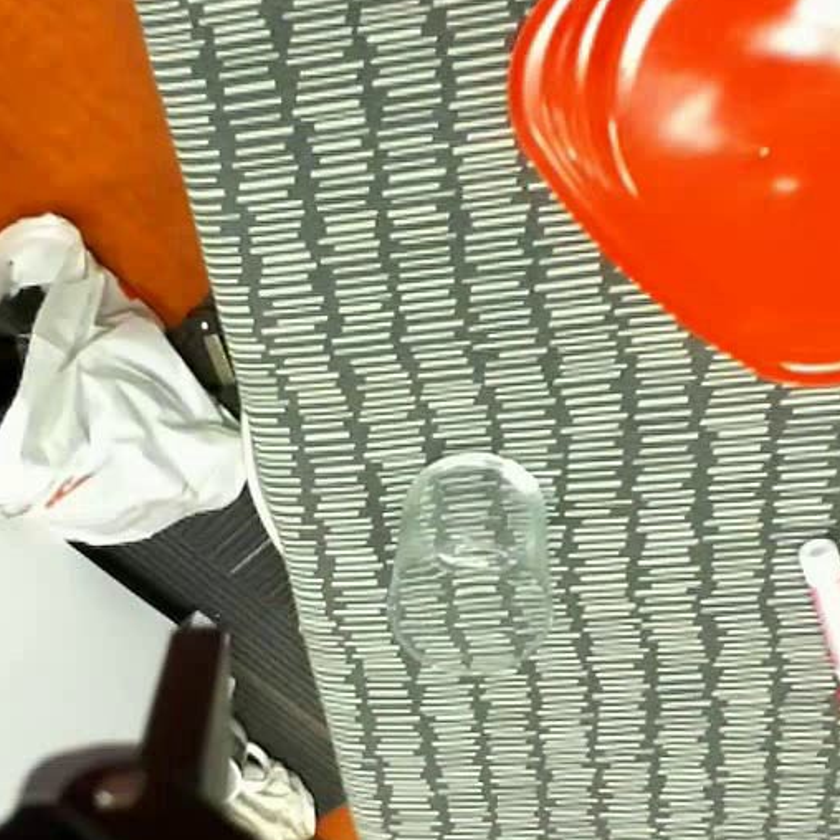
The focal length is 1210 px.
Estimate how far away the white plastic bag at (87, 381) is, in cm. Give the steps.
Actual size ≈ 27.6 cm
Edges: (67, 538), (102, 269)
Apparent size = √((102 − 67)² + (538 − 269)²) = 271 px
Depth = focal length × actual size / apparent size = 1210 × 27.6 / 271 = 123.2 cm
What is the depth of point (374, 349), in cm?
61.3
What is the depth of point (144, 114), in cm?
112.5
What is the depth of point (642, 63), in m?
0.513
